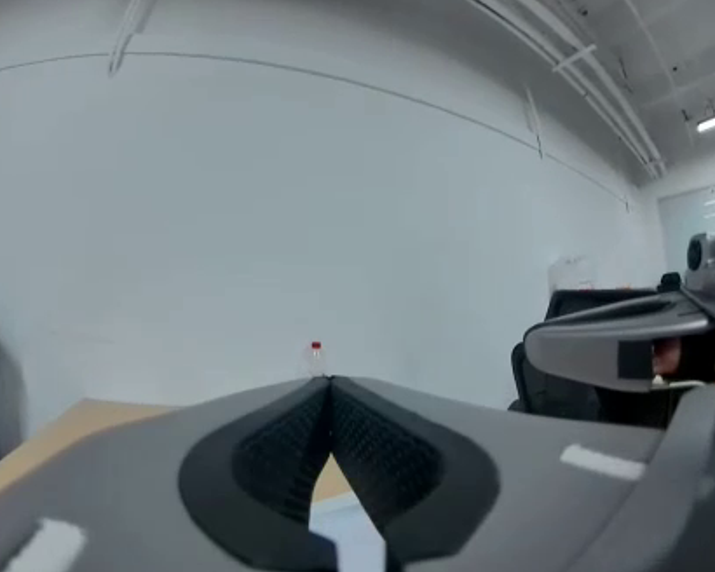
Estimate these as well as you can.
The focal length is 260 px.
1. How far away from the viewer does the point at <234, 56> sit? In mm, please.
798
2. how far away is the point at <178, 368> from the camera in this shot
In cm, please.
75.6
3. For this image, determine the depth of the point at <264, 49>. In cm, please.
85.2
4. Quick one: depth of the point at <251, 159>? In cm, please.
85.2
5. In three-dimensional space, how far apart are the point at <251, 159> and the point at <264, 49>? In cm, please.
59.1
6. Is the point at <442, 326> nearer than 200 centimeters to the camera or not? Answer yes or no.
Yes
